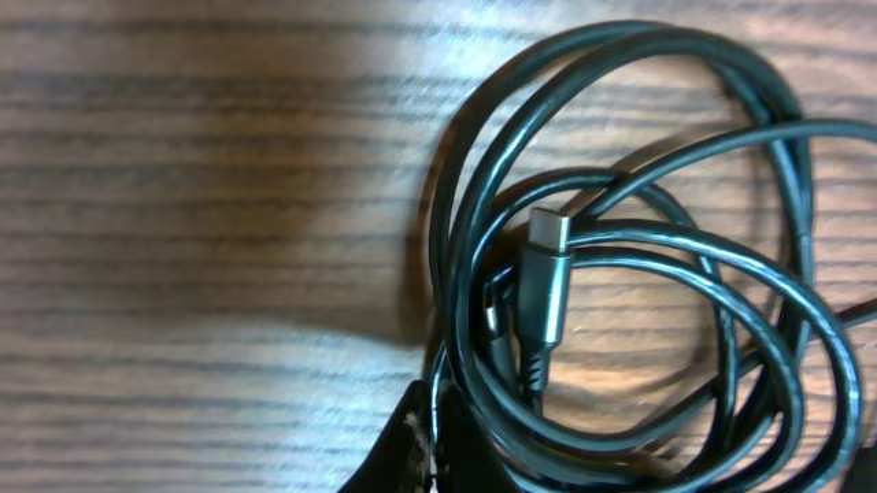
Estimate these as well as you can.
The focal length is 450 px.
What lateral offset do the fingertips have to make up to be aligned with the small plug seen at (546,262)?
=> 2.3 centimetres to the right
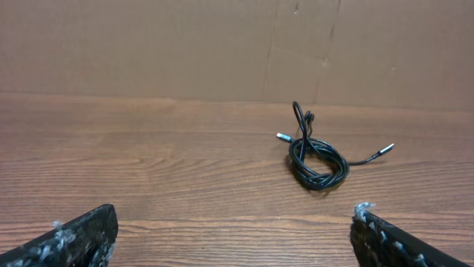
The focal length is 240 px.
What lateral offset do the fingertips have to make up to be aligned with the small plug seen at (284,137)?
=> 9.1 centimetres to the right
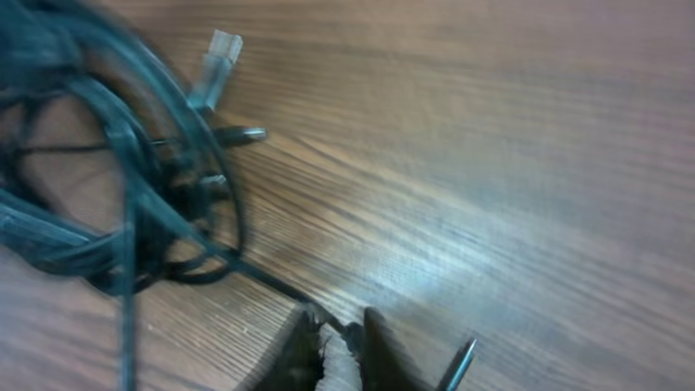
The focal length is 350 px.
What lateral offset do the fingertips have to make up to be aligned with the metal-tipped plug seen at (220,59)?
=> 10.5 centimetres to the left
